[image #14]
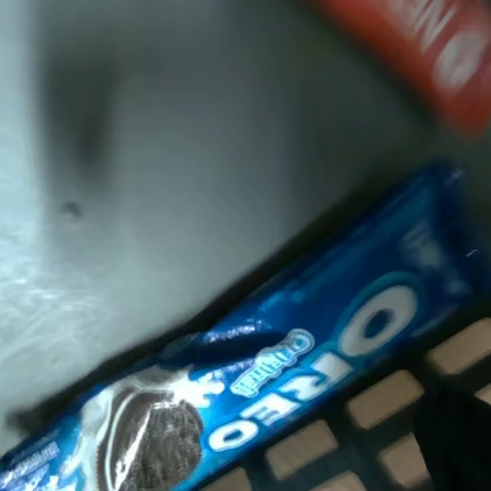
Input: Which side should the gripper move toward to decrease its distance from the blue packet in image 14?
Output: left
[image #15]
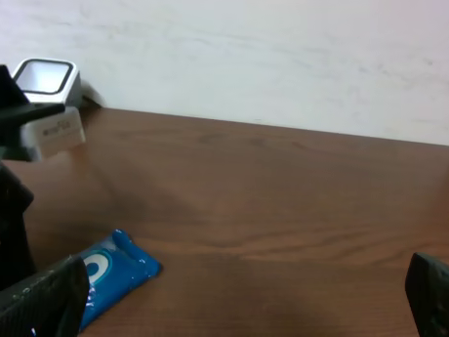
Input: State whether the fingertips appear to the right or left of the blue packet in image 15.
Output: right
